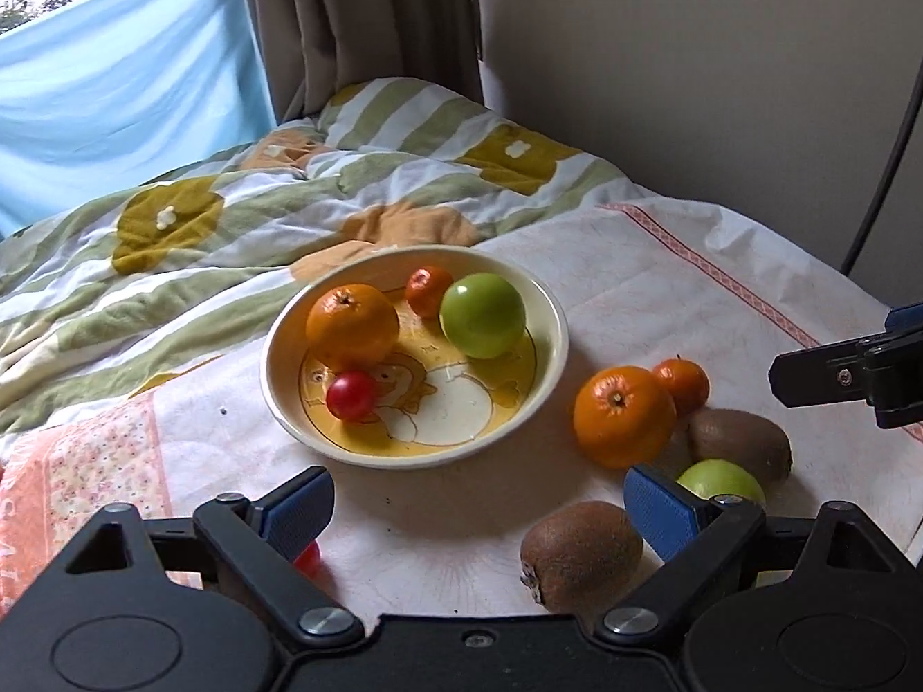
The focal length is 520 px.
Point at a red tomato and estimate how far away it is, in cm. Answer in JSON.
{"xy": [351, 395], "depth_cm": 30.6}
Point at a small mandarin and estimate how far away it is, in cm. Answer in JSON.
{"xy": [429, 290], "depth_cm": 36.6}
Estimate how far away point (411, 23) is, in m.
1.22
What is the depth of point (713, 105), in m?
0.83
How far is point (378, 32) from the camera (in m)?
1.12
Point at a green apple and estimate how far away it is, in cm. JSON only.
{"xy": [484, 314], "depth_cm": 32.3}
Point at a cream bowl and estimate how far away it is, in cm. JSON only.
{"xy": [550, 359], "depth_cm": 32.6}
